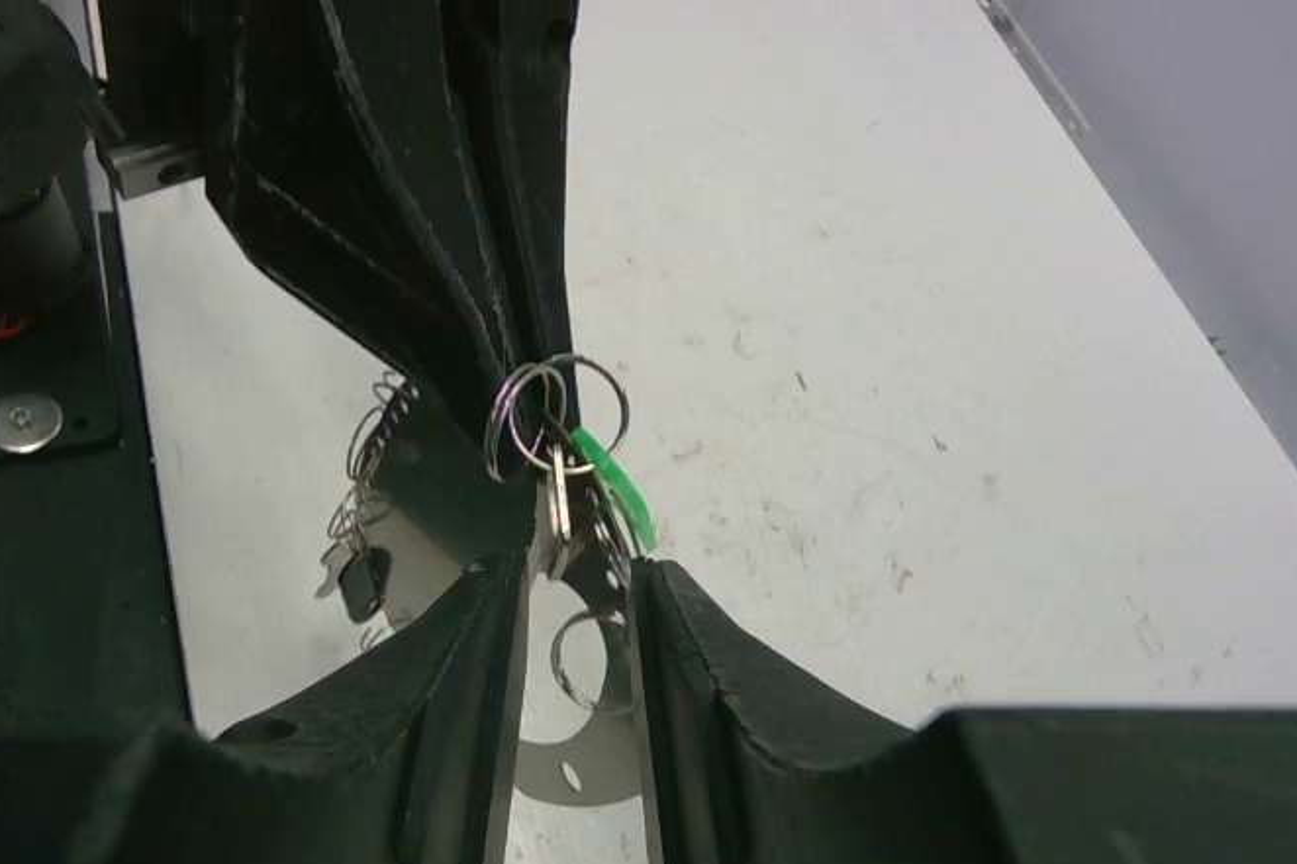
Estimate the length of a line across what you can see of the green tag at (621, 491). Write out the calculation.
Physical span ≈ 2.7 cm
Edges: (580, 427), (656, 544)
Apparent span = √((656 − 580)² + (544 − 427)²) = 140 px
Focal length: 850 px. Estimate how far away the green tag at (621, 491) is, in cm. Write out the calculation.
Distance = focal length × physical span ÷ apparent span = 850 × 2.7 ÷ 140 = 16.4 cm
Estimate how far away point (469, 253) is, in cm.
14.4
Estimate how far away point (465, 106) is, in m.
0.140
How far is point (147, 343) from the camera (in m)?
0.406
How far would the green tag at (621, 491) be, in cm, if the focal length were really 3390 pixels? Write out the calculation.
Distance = focal length × physical span ÷ apparent span = 3390 × 2.7 ÷ 140 = 65.4 cm
